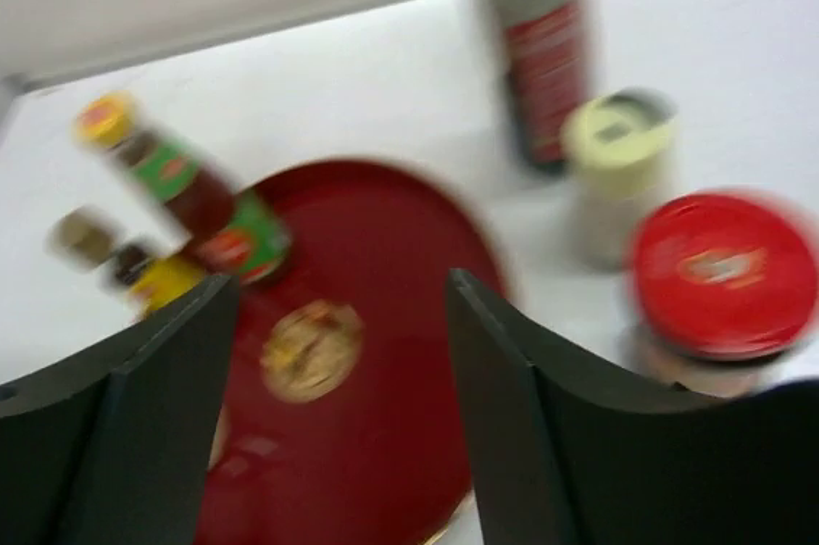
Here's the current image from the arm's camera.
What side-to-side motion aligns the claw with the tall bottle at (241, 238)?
7.5 centimetres to the left, approximately.

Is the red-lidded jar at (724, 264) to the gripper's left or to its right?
Confirmed: right.

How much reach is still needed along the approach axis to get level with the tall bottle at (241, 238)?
Close to 16.2 centimetres.

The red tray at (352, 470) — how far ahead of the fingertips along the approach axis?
Around 2.4 centimetres forward.

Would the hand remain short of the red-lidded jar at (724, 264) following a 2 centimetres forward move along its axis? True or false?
True.

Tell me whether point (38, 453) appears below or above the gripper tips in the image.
Point (38, 453) appears below the gripper tips in the image.

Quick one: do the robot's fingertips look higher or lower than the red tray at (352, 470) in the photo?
The robot's fingertips are higher in the photo.

